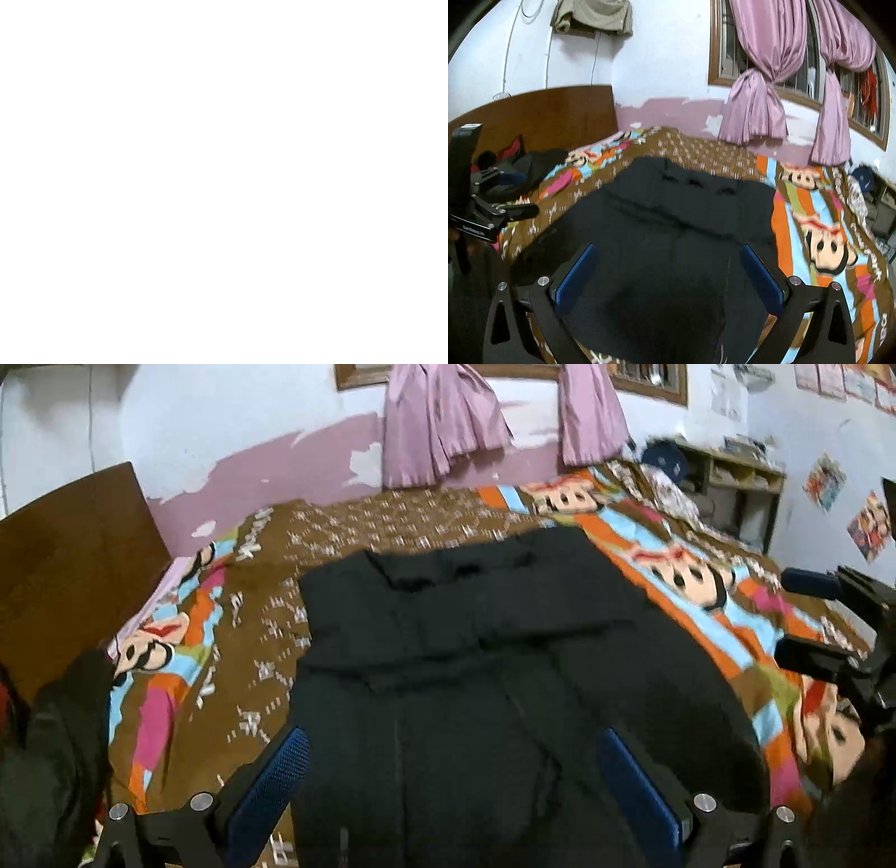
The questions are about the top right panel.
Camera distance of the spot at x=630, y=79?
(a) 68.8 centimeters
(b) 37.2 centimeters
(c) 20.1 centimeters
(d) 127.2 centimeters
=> (d)
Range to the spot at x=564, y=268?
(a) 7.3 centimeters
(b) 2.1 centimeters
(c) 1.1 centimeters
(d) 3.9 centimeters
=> (a)
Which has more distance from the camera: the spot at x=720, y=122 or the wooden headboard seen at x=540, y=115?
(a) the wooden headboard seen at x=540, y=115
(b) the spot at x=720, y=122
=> (b)
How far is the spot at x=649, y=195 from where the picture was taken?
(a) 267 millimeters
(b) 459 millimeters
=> (b)
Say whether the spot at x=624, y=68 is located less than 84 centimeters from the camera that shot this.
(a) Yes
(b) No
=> (b)
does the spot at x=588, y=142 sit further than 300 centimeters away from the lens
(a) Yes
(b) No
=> (b)
